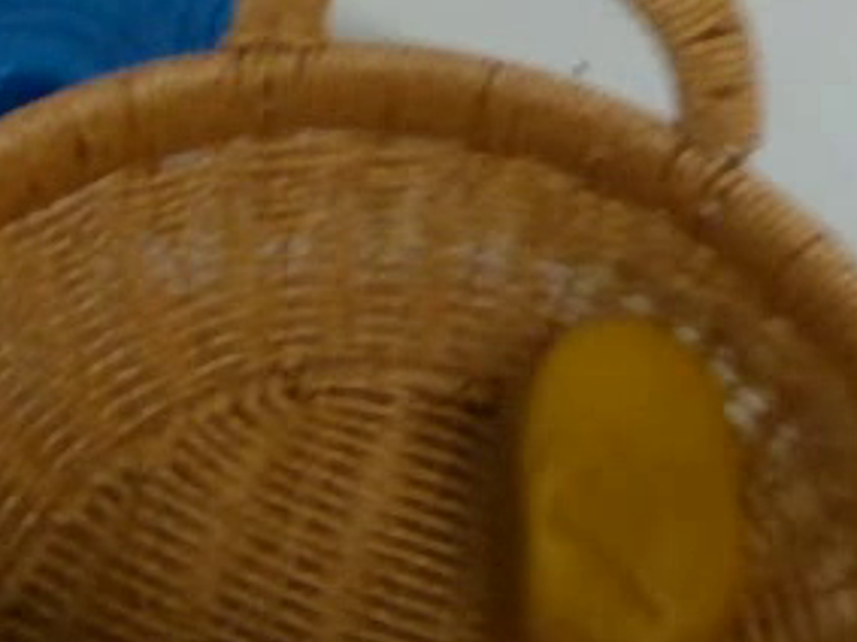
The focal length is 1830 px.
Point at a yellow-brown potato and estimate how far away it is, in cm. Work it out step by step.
Pixel: (625, 495)
Endpoints: (518, 530), (739, 539)
Size in the image = √((739 - 518)² + (539 - 530)²) = 221 px
Real size ≈ 4.3 cm
Distance from the camera = focal length · real size / size in the image = 1830 · 4.3 / 221 = 35.6 cm
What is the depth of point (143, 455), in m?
0.424
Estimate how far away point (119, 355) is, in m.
0.423
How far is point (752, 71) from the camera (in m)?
0.354
